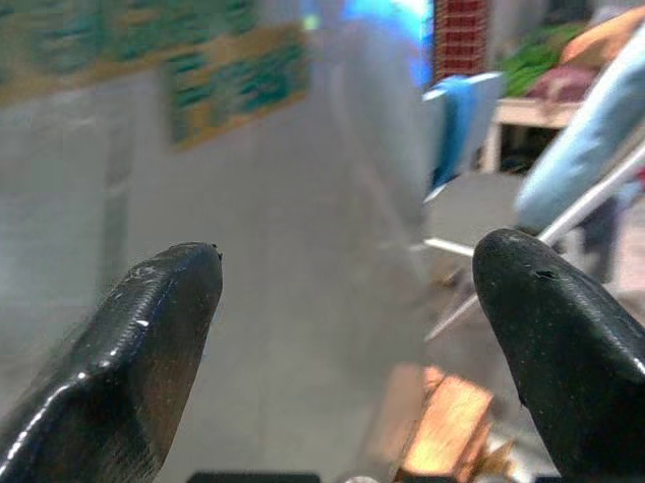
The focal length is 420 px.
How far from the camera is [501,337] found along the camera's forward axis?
0.294 feet

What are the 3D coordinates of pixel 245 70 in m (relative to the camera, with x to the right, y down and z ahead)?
(-0.042, -0.094, 0.226)

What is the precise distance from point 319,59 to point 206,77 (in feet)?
0.343

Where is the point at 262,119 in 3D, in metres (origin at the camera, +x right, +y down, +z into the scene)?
(-0.036, -0.073, 0.248)

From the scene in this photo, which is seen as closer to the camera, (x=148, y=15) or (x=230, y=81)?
(x=148, y=15)

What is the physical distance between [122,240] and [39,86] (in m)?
0.069

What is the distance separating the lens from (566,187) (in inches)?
27.14

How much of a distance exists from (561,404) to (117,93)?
185 mm

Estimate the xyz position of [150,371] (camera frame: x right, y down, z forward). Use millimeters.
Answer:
(-27, 20, 64)

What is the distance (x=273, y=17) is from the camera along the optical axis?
0.234 m

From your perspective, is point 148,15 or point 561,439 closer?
point 561,439

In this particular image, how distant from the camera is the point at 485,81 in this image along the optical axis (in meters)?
0.955

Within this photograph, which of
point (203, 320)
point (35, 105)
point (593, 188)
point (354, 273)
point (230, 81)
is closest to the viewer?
point (203, 320)

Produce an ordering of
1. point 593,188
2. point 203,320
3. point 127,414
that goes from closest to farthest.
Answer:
point 127,414 < point 203,320 < point 593,188

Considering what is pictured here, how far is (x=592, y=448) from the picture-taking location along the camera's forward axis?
6.3cm

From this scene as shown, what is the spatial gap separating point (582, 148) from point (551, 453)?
73.6 centimetres

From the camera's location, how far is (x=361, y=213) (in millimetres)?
391

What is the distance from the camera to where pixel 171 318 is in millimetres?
71

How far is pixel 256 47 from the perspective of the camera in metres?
0.229

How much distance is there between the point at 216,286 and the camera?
100 mm

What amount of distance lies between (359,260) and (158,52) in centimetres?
27.2

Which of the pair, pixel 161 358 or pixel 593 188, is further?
pixel 593 188
